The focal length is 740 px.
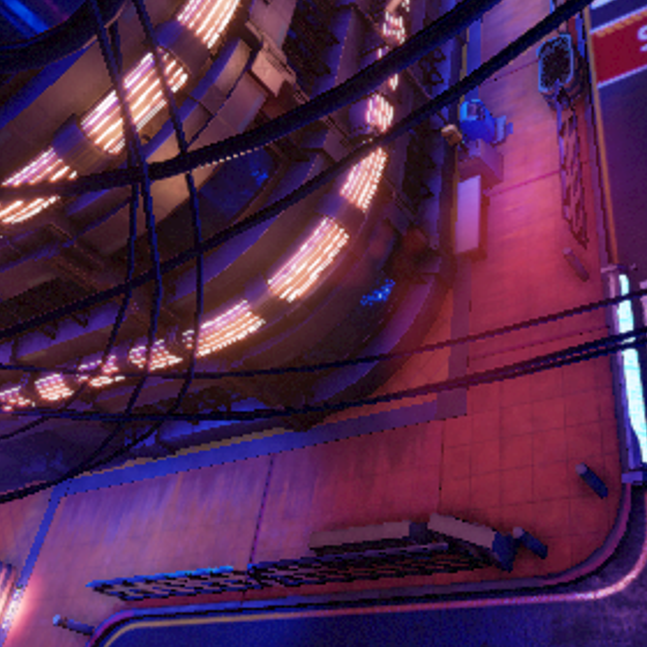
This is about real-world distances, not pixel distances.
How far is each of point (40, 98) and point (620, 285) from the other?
38.5 feet

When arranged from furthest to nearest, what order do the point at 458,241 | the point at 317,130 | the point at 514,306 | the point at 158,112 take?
the point at 458,241 > the point at 514,306 > the point at 317,130 > the point at 158,112

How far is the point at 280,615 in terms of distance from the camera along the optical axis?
1692 centimetres

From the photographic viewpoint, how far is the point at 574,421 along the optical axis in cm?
1446

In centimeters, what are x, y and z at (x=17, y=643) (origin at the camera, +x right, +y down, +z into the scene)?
(-810, 845, 2190)

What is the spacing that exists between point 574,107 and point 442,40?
18.7 metres

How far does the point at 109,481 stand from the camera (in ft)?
76.2

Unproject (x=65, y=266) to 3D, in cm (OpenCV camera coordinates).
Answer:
(-482, -116, 1455)

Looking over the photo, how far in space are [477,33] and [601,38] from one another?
5.02m

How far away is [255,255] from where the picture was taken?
1505 centimetres

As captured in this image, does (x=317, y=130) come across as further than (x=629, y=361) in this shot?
Yes

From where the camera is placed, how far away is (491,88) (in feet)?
71.7

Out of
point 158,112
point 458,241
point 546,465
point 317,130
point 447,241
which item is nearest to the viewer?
point 158,112

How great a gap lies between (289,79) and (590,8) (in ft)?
39.8

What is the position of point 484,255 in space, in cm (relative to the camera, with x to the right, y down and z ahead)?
(407, -176, 1815)

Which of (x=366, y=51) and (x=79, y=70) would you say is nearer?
(x=79, y=70)

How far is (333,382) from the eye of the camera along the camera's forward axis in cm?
1828

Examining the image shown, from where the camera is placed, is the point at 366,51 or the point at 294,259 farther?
the point at 366,51

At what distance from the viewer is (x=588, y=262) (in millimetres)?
16186

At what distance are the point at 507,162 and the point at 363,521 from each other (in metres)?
10.1

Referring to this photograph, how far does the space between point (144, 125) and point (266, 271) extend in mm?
3783

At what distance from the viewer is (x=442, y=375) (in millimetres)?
17193

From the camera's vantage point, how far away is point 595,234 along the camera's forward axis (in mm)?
16447
